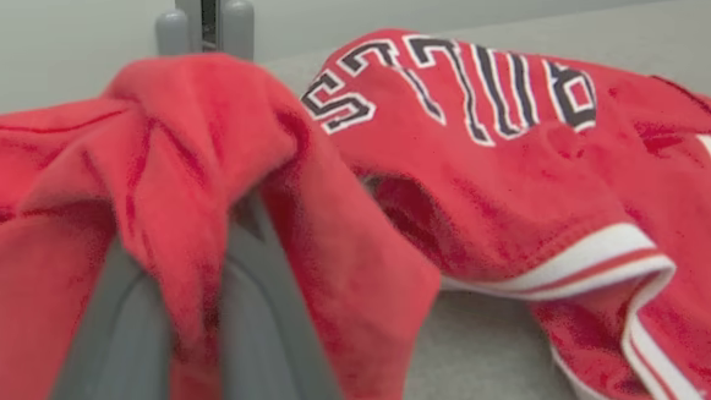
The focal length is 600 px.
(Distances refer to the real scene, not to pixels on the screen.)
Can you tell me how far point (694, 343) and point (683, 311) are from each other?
1.1 cm

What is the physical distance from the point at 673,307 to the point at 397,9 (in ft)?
1.98

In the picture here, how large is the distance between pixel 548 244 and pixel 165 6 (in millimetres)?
548

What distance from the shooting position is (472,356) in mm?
266

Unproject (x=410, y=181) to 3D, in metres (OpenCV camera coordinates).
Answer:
(0.018, -0.007, 0.226)

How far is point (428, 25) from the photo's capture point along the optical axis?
2.700 ft

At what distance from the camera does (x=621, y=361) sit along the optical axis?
0.802 ft

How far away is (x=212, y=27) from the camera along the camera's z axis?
27.25 inches

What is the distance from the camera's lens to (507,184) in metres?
0.22

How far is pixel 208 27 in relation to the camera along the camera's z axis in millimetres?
692

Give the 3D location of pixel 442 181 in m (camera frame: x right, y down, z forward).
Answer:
(0.027, -0.006, 0.207)

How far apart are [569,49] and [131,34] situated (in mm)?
451

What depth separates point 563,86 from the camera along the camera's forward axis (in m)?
0.29

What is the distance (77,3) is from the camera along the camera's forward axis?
582 mm

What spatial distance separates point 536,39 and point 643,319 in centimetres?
26.5

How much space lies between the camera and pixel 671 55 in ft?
1.46

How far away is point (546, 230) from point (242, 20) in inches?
21.76

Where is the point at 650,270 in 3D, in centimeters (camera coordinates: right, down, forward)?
(9.6, 2.2, 23.4)
